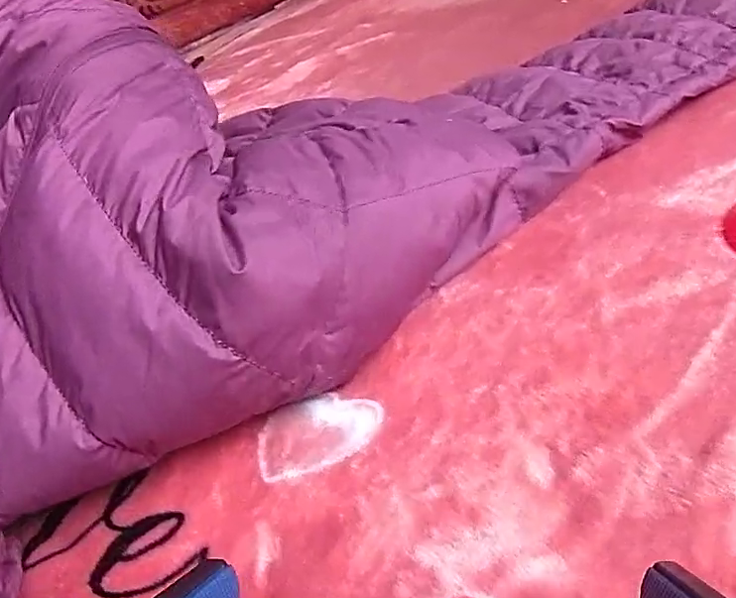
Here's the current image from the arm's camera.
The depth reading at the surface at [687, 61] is 12.7 inches.
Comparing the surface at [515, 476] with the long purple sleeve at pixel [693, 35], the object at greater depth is the long purple sleeve at pixel [693, 35].
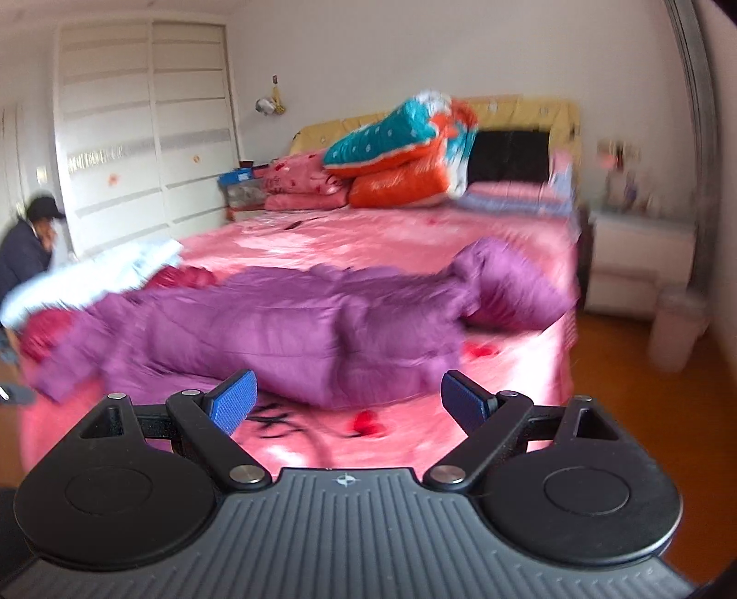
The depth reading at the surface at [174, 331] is 16.8 inches.
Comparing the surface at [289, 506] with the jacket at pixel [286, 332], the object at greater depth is the jacket at pixel [286, 332].
